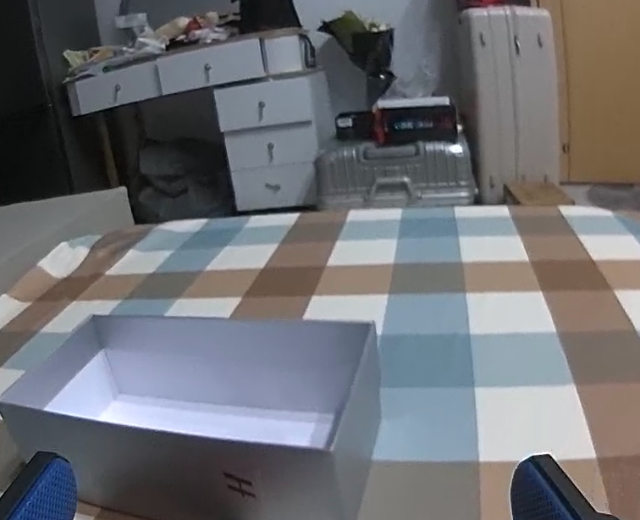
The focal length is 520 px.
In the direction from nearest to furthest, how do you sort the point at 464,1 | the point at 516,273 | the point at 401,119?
the point at 516,273 → the point at 401,119 → the point at 464,1

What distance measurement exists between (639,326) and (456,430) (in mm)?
179

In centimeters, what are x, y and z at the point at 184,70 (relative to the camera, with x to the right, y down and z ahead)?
(-46.7, -67.5, 171.8)

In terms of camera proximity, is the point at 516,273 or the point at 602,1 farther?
the point at 602,1

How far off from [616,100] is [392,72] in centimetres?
99.1

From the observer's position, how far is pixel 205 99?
2158 millimetres

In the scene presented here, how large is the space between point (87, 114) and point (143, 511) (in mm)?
2137

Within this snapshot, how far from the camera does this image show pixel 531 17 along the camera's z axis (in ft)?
4.701

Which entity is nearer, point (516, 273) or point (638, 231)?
point (516, 273)

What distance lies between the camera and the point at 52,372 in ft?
0.885

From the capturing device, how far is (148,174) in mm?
2039

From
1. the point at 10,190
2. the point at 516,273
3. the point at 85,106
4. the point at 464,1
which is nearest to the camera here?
the point at 516,273

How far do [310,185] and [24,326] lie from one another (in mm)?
1451

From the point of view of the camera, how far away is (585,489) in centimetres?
21.2

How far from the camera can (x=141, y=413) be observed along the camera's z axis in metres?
0.311

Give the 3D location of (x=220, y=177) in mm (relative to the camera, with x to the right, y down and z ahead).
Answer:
(-399, -337, 2073)

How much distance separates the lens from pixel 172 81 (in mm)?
1743

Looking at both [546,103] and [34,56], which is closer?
[546,103]

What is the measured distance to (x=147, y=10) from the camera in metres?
2.029

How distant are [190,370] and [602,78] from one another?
2.228 metres

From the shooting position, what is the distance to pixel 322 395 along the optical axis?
0.942 feet

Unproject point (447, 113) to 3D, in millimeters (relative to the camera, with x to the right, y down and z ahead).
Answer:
(370, -429, 1446)

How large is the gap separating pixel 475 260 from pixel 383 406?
22.3 cm
